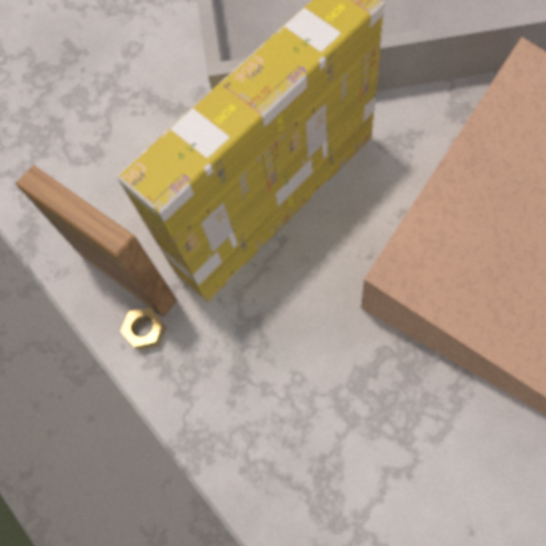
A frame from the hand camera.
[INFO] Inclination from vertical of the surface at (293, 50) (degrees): 90°
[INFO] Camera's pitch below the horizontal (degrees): 67°
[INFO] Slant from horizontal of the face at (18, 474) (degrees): 0°
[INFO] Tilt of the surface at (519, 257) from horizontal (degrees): 10°
